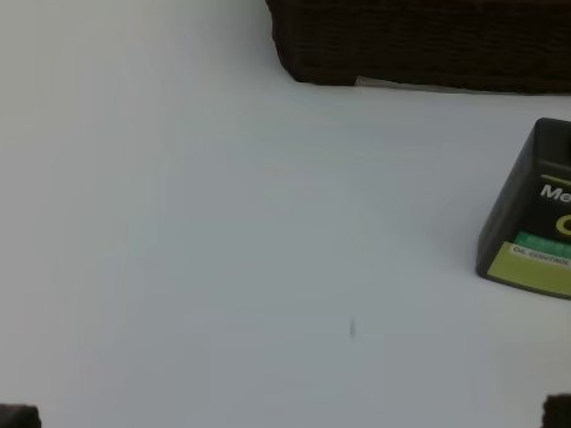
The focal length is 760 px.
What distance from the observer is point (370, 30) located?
512mm

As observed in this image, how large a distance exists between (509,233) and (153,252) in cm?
20.9

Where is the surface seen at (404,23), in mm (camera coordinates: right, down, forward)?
(77, -125, 504)

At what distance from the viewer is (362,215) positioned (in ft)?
1.632

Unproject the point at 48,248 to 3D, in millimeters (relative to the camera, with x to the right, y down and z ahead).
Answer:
(-144, 21, 457)

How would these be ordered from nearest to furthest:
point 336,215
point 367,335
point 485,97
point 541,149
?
1. point 541,149
2. point 367,335
3. point 336,215
4. point 485,97

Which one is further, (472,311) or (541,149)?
(472,311)

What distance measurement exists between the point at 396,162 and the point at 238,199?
0.116 meters

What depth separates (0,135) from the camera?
51.6 centimetres

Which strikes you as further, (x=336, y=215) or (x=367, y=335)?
(x=336, y=215)

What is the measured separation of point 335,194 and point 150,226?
12.4 cm

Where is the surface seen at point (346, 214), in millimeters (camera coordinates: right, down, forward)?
(40, 0, 497)

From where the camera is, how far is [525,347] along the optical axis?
17.42 inches

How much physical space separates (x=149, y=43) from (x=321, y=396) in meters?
0.323

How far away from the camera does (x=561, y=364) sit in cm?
43.7

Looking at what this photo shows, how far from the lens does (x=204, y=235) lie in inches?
18.69

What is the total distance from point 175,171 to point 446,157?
190mm

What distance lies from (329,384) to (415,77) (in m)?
0.252

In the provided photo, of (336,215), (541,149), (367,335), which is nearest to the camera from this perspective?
(541,149)

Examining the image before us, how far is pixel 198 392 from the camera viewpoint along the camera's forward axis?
0.403 m

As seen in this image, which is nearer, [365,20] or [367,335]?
[367,335]

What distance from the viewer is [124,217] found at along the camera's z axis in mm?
479

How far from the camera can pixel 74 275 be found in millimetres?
446
